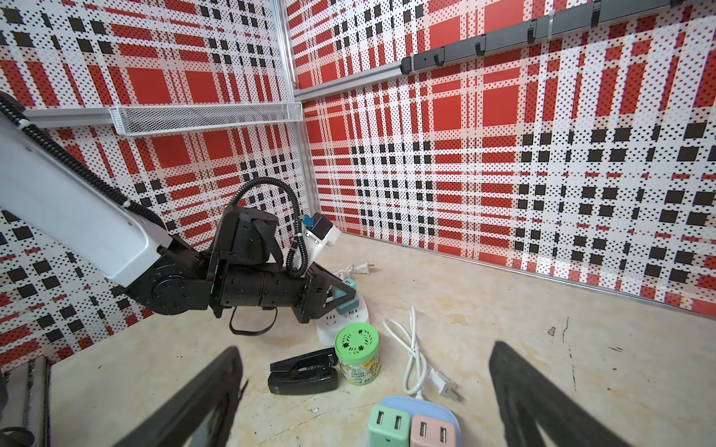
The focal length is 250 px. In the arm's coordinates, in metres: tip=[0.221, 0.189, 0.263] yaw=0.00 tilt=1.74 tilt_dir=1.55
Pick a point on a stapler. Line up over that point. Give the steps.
Stapler: at (306, 375)
Going straight down, the gripper lands: below the picture
Offset right in the picture ≈ -0.104 m
Offset up in the picture ≈ 0.208 m
Picture right, in the arm's axes = (cos(yaw), sin(yaw)) = (cos(0.00), sin(0.00)) = (1.000, 0.000)
Picture up, in the arm's axes = (-sin(yaw), cos(yaw)) = (0.000, 1.000)
Move = offset right · picture right + offset up · picture up = -0.104 · (1.000, 0.000) + 0.208 · (0.000, 1.000) = (-0.104, 0.208) m
Goal = tip + move = (0.221, 0.189) + (-0.104, 0.208) = (0.117, 0.397) m
Length of the move = √((-0.104)² + 0.208²) = 0.233 m
Lined up before the move (within 0.02 m)? 0.233 ≥ 0.02, so no
